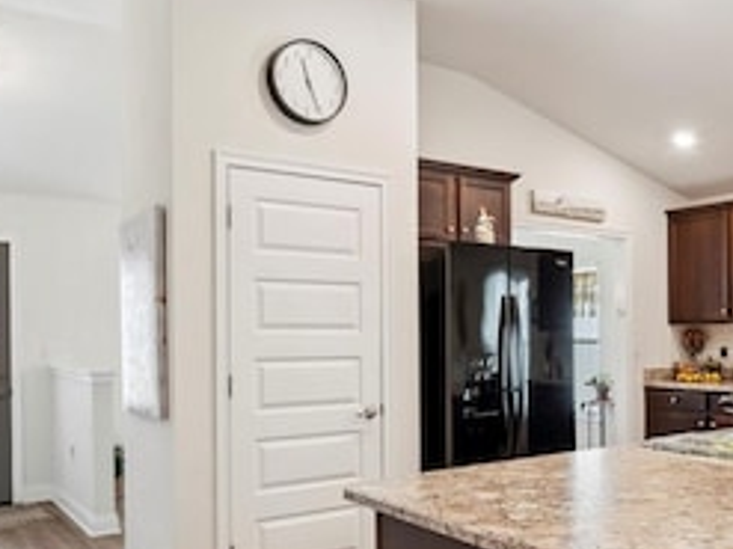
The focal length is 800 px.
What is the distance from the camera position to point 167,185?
11.7 feet

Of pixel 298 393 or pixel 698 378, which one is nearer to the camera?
pixel 298 393

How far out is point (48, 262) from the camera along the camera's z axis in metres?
6.76

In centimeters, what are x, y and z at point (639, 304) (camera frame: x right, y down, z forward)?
(220, 24, 606)

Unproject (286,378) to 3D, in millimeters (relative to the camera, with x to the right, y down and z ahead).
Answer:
(-330, 479, 3653)

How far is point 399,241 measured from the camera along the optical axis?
3.98m

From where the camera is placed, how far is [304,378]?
3.69 meters

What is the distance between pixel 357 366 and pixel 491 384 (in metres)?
0.81

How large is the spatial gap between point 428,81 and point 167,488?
295cm

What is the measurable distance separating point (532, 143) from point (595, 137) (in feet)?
1.85

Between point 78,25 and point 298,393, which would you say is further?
point 78,25

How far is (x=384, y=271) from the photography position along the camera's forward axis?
155 inches

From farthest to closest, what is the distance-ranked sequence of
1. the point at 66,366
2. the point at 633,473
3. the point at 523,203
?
the point at 66,366 → the point at 523,203 → the point at 633,473

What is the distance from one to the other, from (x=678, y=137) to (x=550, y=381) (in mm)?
2165

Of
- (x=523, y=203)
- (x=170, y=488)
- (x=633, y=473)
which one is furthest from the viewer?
(x=523, y=203)

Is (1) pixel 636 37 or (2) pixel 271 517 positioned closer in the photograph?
(2) pixel 271 517

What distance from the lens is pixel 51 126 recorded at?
5742 millimetres

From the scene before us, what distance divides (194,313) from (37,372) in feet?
11.9

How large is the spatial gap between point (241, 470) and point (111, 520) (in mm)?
2166

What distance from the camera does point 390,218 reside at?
3963mm

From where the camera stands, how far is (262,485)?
3570 mm

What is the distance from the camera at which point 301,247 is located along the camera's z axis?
12.2 ft

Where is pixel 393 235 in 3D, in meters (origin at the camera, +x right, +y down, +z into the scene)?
(0.16, -0.18, 3.97)
